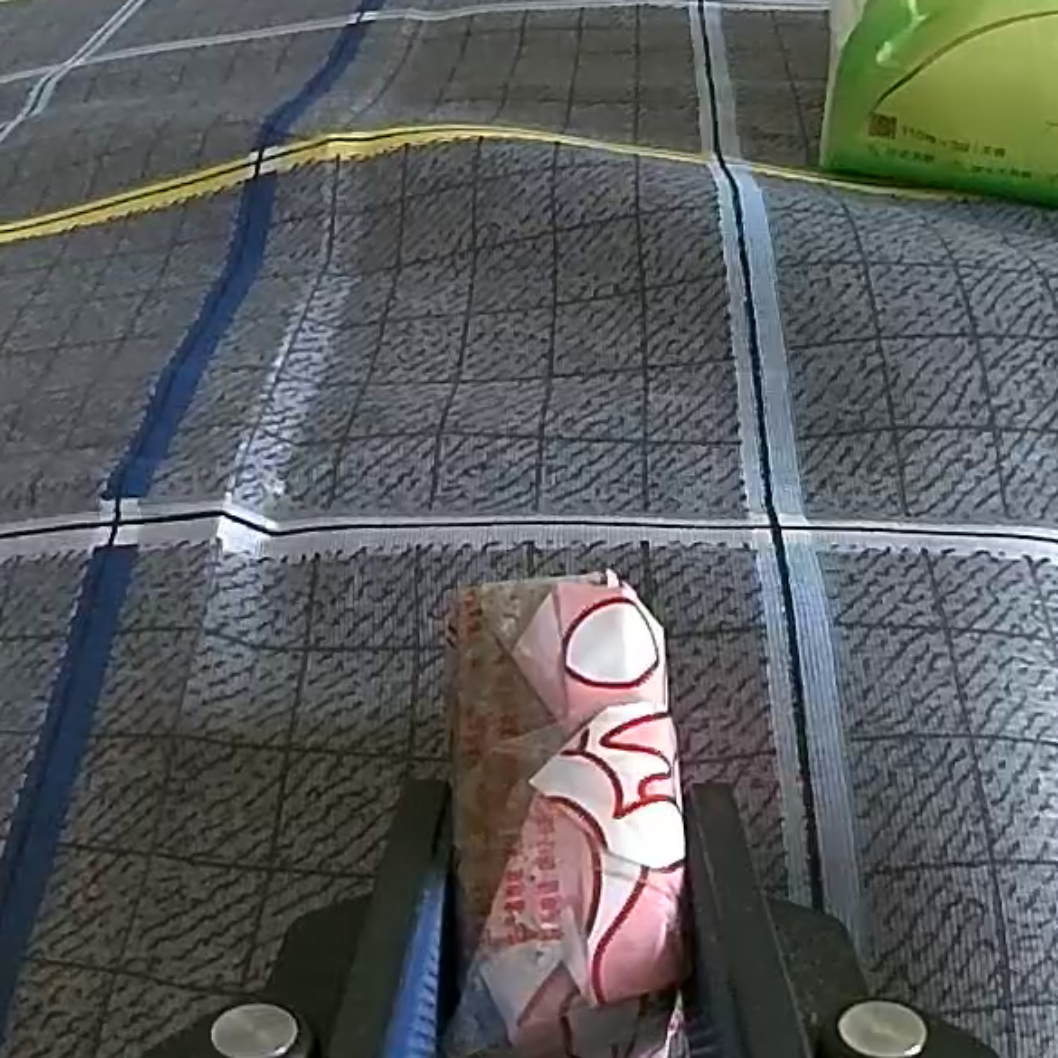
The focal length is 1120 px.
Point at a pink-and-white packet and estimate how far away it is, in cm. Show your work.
Location: (563, 744)
Edge pixels: (456, 837), (684, 839)
Size in pixels = sqrt((684 - 456)**2 + (839 - 837)**2) = 228 px
Physical size ~ 2.2 cm
Distance = focal length * physical size / size in pixels = 1120 * 2.2 / 228 = 10.8 cm
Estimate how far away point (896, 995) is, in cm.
11.5
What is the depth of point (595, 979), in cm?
9.5
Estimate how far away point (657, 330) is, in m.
0.188
